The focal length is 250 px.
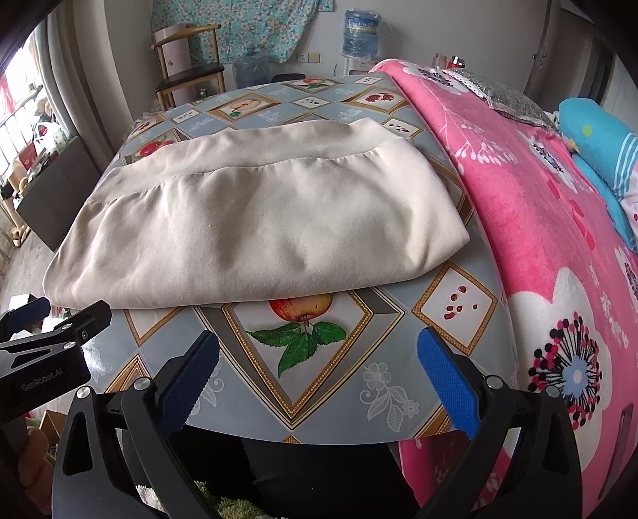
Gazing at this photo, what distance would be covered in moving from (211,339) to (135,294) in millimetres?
139

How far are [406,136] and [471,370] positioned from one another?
366 millimetres

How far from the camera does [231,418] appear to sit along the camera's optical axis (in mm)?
154

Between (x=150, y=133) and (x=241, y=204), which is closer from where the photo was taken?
(x=241, y=204)

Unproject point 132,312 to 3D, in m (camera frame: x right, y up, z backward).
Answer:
(-0.184, -0.048, -0.191)

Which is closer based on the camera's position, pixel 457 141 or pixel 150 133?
pixel 457 141

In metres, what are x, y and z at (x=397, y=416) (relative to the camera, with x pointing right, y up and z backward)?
(0.063, -0.116, -0.155)

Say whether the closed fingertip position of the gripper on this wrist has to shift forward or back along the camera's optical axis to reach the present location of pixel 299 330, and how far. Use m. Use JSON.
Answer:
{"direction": "forward", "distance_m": 0.063}

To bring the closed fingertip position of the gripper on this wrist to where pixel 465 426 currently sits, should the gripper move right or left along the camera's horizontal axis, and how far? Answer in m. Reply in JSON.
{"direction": "right", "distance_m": 0.049}

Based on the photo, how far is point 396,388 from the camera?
6.53 inches

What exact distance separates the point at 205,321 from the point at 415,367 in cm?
18.0

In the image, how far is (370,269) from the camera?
0.20 meters

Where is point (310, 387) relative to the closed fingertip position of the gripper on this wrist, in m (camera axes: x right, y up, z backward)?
(-0.005, -0.056, -0.040)

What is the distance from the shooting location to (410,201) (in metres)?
0.23

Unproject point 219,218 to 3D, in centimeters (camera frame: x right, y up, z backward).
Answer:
(-8.9, 4.2, -21.0)

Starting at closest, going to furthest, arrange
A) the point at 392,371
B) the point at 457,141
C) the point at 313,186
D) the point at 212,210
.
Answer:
the point at 392,371 → the point at 212,210 → the point at 313,186 → the point at 457,141

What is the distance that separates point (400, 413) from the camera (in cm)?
15.5

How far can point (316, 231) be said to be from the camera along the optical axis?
211mm

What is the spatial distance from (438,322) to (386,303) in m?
0.05

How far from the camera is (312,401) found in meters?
0.16

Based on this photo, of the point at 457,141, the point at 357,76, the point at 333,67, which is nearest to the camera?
the point at 457,141

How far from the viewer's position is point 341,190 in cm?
24.2

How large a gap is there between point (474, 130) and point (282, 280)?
18.16 inches

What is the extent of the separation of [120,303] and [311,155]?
0.893ft

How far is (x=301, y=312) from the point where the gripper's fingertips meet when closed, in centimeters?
7.3

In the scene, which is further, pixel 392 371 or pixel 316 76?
pixel 316 76

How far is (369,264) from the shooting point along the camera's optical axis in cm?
19.8
